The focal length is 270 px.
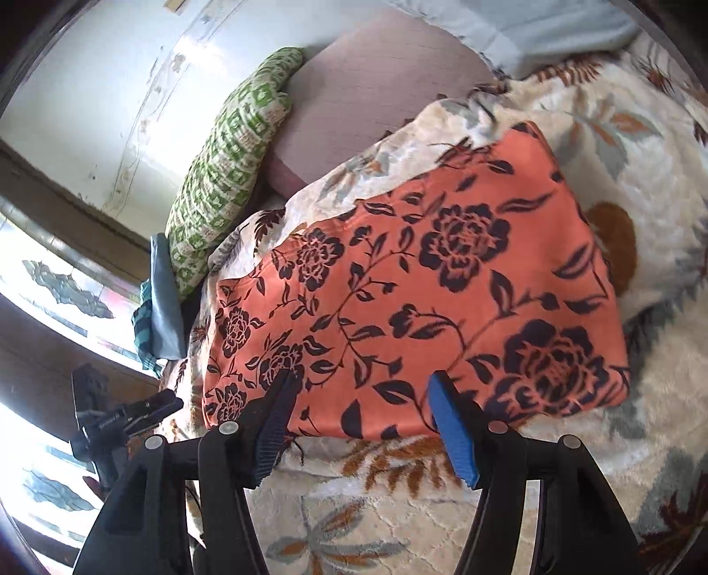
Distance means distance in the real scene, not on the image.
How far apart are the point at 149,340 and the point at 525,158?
34.09 inches

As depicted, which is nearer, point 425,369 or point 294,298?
point 425,369

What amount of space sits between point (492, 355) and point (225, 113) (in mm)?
592

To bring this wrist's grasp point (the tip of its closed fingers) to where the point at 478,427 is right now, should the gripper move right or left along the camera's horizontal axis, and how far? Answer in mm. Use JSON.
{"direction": "right", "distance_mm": 36}

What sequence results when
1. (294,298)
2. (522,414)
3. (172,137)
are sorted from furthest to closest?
(172,137), (294,298), (522,414)

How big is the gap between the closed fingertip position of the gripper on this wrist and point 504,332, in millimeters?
87

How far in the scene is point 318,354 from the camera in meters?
0.24

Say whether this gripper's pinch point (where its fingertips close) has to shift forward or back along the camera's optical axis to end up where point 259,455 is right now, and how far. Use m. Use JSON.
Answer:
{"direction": "back", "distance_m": 0.061}

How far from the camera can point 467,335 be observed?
15.8 cm

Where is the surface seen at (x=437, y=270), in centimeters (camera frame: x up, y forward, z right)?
(2.5, 19.8, 5.9)

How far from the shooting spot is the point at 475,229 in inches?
7.26

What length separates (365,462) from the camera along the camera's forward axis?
7.23 inches

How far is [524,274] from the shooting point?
14.4cm

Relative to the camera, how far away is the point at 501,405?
0.413ft

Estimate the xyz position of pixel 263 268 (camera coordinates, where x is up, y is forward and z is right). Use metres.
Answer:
(0.049, 0.363, -0.134)

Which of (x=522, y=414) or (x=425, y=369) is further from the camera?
(x=425, y=369)

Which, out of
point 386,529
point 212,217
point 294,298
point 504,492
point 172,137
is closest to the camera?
point 504,492

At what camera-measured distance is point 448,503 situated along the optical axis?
137 millimetres

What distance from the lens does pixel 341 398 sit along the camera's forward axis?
0.20 m

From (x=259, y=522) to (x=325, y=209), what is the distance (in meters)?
0.44

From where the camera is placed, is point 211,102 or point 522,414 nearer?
point 522,414

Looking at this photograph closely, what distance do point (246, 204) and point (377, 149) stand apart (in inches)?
12.60

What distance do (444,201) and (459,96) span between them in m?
0.32

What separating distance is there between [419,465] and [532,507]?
0.09 meters

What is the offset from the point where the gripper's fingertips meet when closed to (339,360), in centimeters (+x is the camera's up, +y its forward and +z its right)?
(-1.0, 9.0, -1.7)

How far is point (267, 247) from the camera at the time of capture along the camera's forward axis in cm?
48.5

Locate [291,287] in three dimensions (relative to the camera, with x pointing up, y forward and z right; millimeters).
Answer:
(20, 321, -81)
